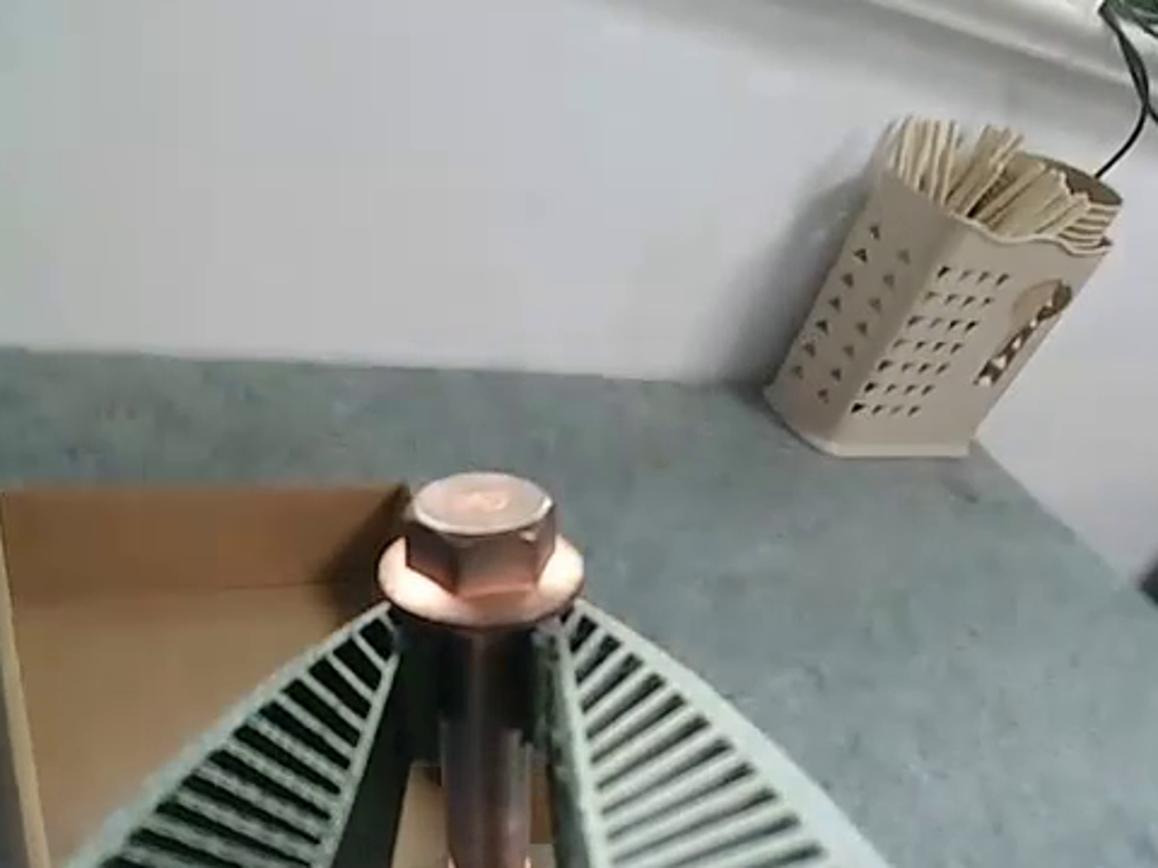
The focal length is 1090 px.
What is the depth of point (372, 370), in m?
0.56
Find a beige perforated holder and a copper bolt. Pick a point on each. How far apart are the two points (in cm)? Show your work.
Beige perforated holder: pixel (934, 314), depth ≈ 63.2 cm
Copper bolt: pixel (483, 543), depth ≈ 11.8 cm
Difference across the image ≈ 27.5 cm
Depth difference = 63.2 - 11.8 = 51.4 cm
Total distance = sqrt(difference across the image^2 + depth difference^2) = sqrt(27.5^2 + 51.4^2) = 58.3 cm
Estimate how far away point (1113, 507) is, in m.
1.05
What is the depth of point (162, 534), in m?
0.37
